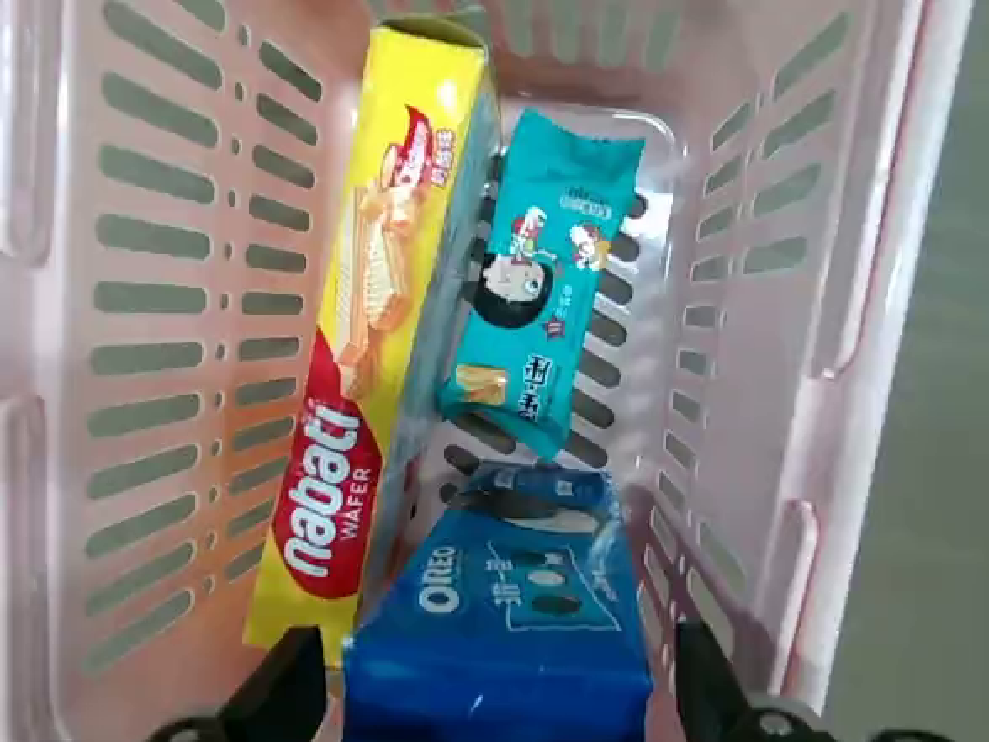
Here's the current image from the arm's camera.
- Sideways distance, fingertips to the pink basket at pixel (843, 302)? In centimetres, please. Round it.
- Right: 7 centimetres
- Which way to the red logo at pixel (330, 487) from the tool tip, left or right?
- Left
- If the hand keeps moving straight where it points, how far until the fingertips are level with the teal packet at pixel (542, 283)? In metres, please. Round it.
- 0.10 metres
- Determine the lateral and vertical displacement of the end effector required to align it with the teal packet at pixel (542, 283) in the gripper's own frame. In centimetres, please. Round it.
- Right: 1 centimetre, up: 9 centimetres
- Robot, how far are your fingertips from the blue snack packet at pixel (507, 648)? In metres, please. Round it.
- 0.03 metres
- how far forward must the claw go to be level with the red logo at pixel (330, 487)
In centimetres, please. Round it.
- 4 centimetres
